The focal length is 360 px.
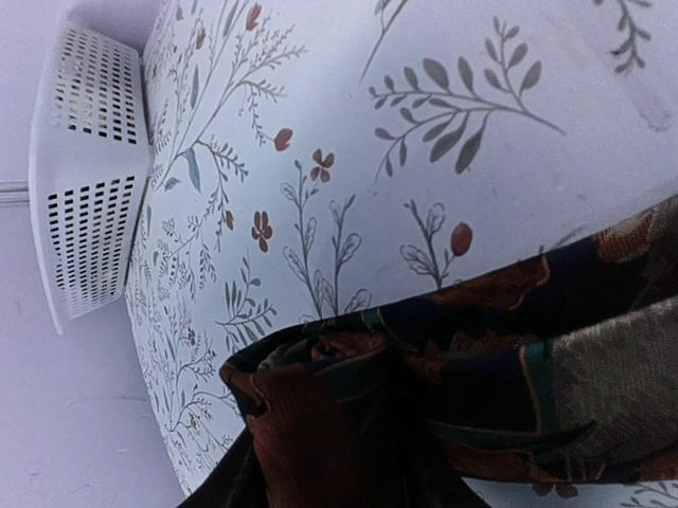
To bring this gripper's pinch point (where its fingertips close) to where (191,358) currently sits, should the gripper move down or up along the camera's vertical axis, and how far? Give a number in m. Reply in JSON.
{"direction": "down", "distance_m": 0.028}

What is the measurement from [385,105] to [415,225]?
0.118ft

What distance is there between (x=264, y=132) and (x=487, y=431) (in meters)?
0.133

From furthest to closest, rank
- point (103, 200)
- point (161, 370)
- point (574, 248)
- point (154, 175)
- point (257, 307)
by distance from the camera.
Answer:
point (161, 370)
point (154, 175)
point (103, 200)
point (257, 307)
point (574, 248)

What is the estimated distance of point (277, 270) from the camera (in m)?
0.143

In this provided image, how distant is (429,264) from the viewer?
91 mm

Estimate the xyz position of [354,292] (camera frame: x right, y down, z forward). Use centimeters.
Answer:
(0.6, 1.4, 11.2)

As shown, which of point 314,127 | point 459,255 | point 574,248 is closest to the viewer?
point 574,248

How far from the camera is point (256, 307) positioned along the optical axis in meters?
0.158

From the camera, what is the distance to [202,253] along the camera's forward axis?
0.665 feet

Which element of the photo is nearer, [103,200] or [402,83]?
[402,83]

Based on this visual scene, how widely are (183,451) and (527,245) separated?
377 millimetres

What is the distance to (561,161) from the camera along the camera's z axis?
0.208 feet

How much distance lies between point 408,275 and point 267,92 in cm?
9.8

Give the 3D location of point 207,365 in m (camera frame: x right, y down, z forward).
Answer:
(-0.083, 0.076, 0.216)

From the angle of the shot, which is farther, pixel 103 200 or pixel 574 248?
pixel 103 200

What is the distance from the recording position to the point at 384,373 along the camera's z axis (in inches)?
3.08

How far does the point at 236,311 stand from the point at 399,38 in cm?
14.1

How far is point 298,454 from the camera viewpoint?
0.061m

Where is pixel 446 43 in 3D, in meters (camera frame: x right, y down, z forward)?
(0.028, -0.053, 0.080)

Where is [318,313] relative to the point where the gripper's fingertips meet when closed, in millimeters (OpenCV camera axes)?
(-6, -29, 32)

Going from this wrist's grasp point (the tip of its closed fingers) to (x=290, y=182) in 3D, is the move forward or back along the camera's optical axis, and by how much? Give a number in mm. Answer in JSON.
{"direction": "forward", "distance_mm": 38}

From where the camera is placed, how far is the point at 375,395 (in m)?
0.074

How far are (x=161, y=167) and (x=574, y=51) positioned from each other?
0.283 meters

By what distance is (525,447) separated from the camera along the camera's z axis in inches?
2.33

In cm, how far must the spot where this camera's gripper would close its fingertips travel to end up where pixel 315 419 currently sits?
3.6
